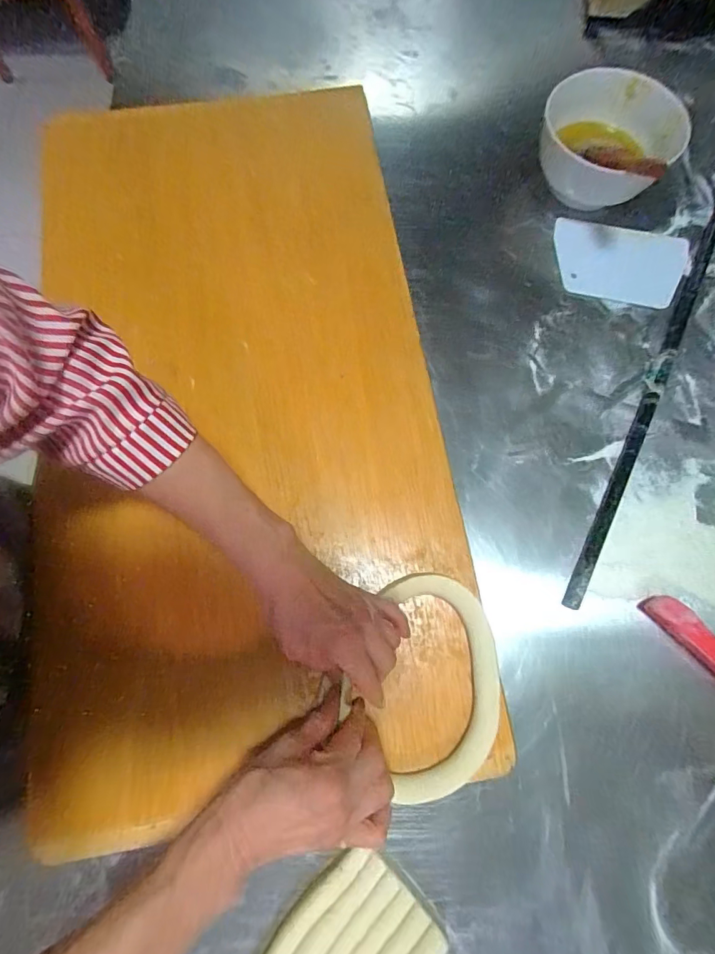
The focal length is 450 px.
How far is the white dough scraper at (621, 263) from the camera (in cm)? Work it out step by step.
Endpoints: (553, 245), (688, 267)
Physical span ≈ 16.0 cm
Apparent span = sqrt((688 - 553)^2 + (267 - 245)^2) = 137 px
Depth = focal length * physical span / apparent span = 450 * 16.0 / 137 = 52.6 cm
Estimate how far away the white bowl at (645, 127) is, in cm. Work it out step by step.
Endpoints: (539, 137), (691, 137)
Physical span ≈ 17.8 cm
Apparent span = 691 - 539 = 152 px
Depth = focal length * physical span / apparent span = 450 * 17.8 / 152 = 52.7 cm
